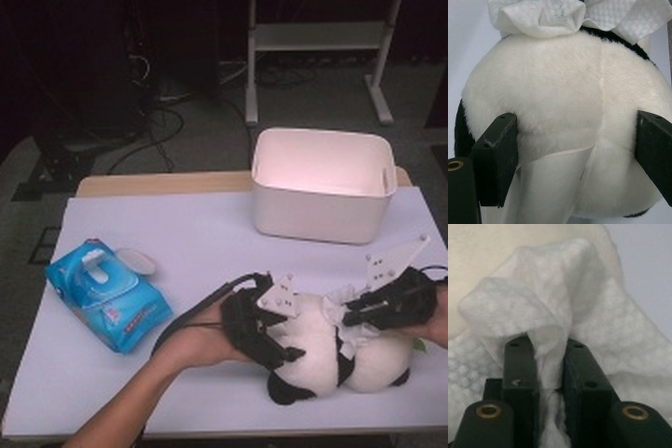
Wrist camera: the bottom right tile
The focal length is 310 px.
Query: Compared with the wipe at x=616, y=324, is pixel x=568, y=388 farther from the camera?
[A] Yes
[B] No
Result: [B] No
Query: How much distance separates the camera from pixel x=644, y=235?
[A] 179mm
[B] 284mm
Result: [B] 284mm
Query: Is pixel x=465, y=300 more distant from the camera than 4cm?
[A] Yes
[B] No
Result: [A] Yes
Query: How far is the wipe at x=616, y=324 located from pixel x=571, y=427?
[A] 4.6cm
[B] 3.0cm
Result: [A] 4.6cm
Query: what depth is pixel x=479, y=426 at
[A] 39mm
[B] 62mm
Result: [B] 62mm
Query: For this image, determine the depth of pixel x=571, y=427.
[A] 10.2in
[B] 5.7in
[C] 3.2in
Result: [C] 3.2in
